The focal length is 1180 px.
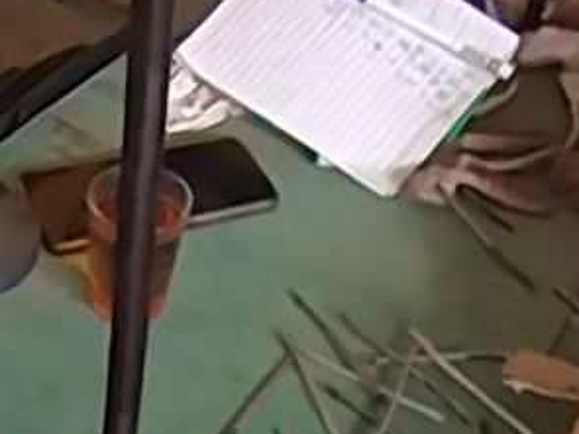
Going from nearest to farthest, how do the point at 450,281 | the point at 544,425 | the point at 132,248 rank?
1. the point at 132,248
2. the point at 544,425
3. the point at 450,281

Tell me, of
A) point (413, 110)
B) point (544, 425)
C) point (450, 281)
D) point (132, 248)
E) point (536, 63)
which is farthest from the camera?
point (536, 63)

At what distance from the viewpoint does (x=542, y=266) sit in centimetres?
80.4

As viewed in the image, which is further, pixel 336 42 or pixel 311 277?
pixel 336 42

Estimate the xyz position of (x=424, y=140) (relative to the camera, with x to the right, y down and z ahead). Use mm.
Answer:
(97, -55, 855)

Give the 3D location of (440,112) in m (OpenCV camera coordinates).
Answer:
(0.110, -0.076, 0.870)

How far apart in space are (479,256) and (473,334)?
0.072 m

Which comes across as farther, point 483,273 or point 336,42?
point 336,42

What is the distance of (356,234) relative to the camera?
78.2 cm

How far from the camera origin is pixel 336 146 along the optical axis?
862mm

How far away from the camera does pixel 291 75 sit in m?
0.883

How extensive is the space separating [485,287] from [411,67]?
193 mm

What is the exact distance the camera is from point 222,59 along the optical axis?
88.3 cm

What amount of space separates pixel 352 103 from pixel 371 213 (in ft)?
0.353

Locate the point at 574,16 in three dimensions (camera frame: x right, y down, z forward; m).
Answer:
(0.240, -0.169, 1.010)

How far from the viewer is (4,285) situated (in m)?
0.697

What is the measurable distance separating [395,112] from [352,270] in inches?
6.31

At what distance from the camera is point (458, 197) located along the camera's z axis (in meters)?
0.833

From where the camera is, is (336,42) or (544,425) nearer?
(544,425)

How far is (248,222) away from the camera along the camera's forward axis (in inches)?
30.43

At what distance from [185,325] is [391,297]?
0.438 ft

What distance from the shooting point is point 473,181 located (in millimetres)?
845

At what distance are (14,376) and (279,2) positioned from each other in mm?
386
